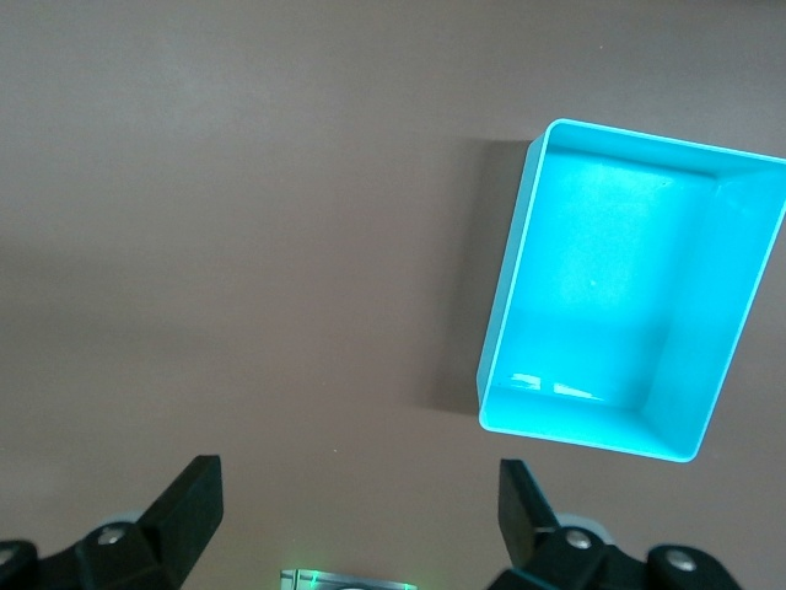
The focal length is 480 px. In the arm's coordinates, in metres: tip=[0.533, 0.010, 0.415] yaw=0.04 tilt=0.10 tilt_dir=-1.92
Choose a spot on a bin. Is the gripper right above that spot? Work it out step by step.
Bin: pixel (506, 307)
Going straight down, the gripper lands at: (396, 275)
Error right in the image ≈ 0.113 m
Error up in the image ≈ -0.019 m
Image right, in the arm's axes = (cos(yaw), sin(yaw)) = (cos(0.04), sin(0.04)) = (0.999, 0.040)
Image up, in the arm's axes = (-sin(yaw), cos(yaw)) = (-0.040, 0.999)
Move = error right × image right + error up × image up = 0.113 × (0.999, 0.040) + (-0.019) × (-0.040, 0.999) = (0.114, -0.014) m
New position = tip + move = (0.533, 0.010) + (0.114, -0.014) = (0.647, -0.004) m
Distance to move = √(0.114² + (-0.014)²) = 0.115 m
Lined up (within 0.02 m)? 0.115 ≥ 0.02, so no
